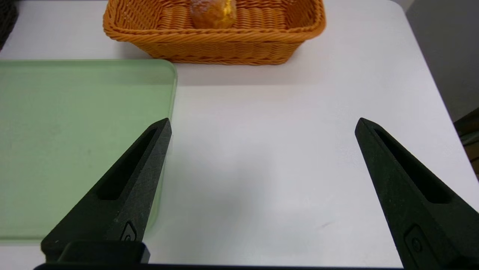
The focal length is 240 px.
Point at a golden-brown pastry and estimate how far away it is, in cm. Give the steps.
Location: (213, 12)
Opposite edges: (191, 14), (236, 14)
Size in the image = 236 - 191 = 45 px
Physical size ≈ 7.6 cm
Depth = focal length · physical size / size in the image = 240 · 7.6 / 45 = 40.5 cm
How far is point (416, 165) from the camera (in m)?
0.084
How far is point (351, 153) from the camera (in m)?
0.329
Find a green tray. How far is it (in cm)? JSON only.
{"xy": [80, 106], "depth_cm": 36.1}
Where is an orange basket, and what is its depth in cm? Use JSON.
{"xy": [277, 23], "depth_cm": 43.8}
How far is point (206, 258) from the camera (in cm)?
27.2
